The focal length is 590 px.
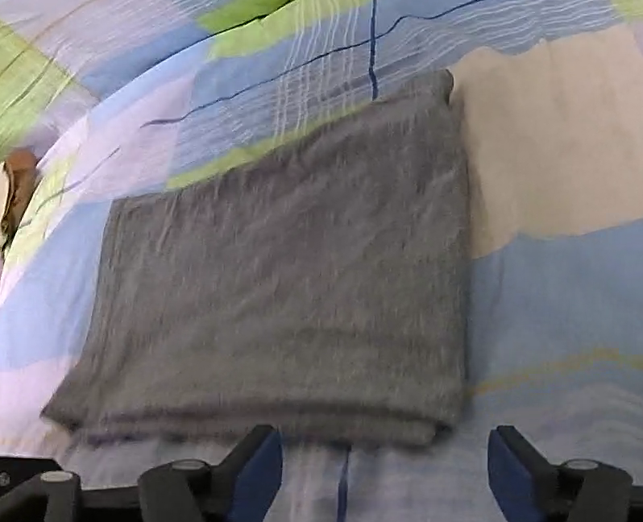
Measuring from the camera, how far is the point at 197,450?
0.257m

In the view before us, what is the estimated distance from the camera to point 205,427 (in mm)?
261

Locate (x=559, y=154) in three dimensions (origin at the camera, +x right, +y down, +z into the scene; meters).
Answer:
(0.109, -0.051, 0.260)

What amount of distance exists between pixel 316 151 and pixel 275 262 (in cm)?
7.6

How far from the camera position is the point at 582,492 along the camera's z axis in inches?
3.11

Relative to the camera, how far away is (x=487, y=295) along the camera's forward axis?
23.8cm

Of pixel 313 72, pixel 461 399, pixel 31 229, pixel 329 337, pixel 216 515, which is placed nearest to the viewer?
pixel 216 515

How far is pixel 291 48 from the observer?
447 millimetres

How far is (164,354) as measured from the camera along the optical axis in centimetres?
30.5

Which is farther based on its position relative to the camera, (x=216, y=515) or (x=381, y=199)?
(x=381, y=199)

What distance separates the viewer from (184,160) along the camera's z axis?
0.429 m

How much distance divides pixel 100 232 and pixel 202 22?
0.789 ft

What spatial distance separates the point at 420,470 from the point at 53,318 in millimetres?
303

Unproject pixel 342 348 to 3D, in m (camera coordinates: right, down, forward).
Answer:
(0.009, 0.037, 0.253)

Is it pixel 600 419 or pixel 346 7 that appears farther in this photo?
pixel 346 7

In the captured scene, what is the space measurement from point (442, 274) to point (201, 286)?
0.137 metres

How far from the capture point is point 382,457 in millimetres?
217

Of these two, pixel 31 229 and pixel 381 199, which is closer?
pixel 381 199

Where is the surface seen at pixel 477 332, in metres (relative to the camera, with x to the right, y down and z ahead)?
(0.061, 0.028, 0.231)

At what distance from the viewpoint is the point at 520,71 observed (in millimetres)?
306

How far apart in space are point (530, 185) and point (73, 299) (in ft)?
1.019

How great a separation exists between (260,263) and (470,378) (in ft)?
0.437

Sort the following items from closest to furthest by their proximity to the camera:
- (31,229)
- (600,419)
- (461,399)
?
(600,419)
(461,399)
(31,229)
